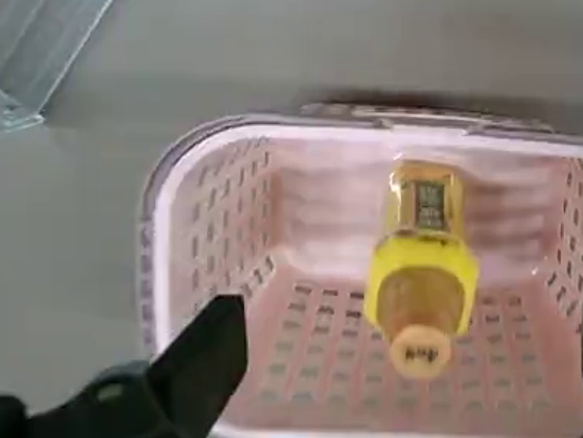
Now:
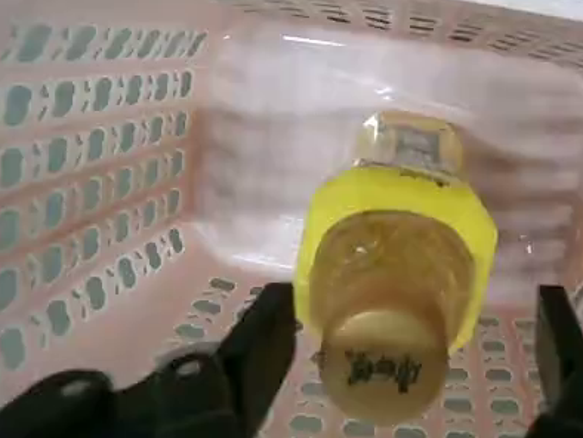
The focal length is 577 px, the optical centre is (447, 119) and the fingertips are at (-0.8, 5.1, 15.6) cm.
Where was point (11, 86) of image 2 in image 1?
[194, 203]
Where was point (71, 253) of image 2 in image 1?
[221, 285]
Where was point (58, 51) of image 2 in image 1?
[210, 174]
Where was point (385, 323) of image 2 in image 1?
[419, 331]
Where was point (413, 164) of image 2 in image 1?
[427, 227]
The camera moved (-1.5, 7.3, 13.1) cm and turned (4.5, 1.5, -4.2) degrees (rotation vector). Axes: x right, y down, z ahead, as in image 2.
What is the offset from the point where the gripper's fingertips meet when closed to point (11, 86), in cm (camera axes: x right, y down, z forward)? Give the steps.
In image 1: (194, 203)
Lens distortion: small
Corrected for the turn = (194, 203) rotated by (-4.5, -1.5, 4.2) degrees = (165, 231)
Disparity in x = 165 - 11 = 154 px
Pixels from centre = 165 - 447 = -282 px
Depth = (focal length * move right - pixels from centre * move ahead) / disparity = (577 * (-1.5) - (-282) * 13.1) / 154 = (-865.5 - (-3694.2)) / 154 = 2828.7 / 154 = 18.4 cm
Right of the camera: about -14.2 cm
Down from the camera: about -1.0 cm
Offset = (right, down, depth) - fingertips = (-14.2, -1.0, 18.4) - (-0.8, 5.1, 15.6) = (-13.4, -6.1, 2.8) cm
Between the fingers? no
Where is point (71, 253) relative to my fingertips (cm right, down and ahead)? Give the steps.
In image 1: (221, 285)
Lens distortion: small
Corrected for the turn = (221, 285) rotated by (-4.5, -1.5, 4.2) degrees = (184, 319)
Disparity in x = 184 - 71 = 113 px
Pixels from centre = 184 - 447 = -263 px
Depth = (focal length * move right - pixels from centre * move ahead) / disparity = (577 * (-1.5) - (-263) * 13.1) / 113 = (-865.5 - (-3445.3)) / 113 = 2579.8 / 113 = 22.8 cm
Right of the camera: about -15.1 cm
Down from the camera: about 5.4 cm
Offset = (right, down, depth) - fingertips = (-15.1, 5.4, 22.8) - (-0.8, 5.1, 15.6) = (-14.3, 0.3, 7.2) cm
Between the fingers? no
